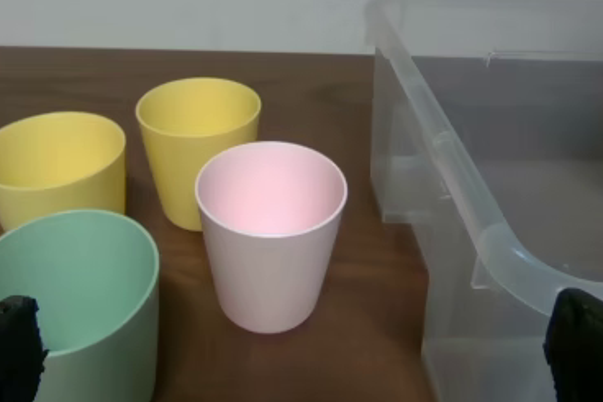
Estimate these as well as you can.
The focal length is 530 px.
Q: Keeping the pink cup at pixel 271,182 where it is, which way must the yellow bowl at pixel 48,161 be moved to reach it, right or left?
(A) right
(B) left
A: (A) right
Q: Would the pink cup at pixel 271,182 be too wide to fit between fingers spread 2.9 cm apart?
(A) No
(B) Yes
A: (B) Yes
Q: is the mint cup at pixel 77,261 down or up from the pink cup at pixel 271,182 in the frame
(A) down
(B) up
A: (A) down
Q: So in this shot, is the pink cup at pixel 271,182 right or left of the mint cup at pixel 77,261?
(A) left
(B) right
A: (B) right
Q: Looking at the frame, which way is the mint cup at pixel 77,261 from the yellow bowl at pixel 48,161, up or down?
(A) down
(B) up
A: (A) down
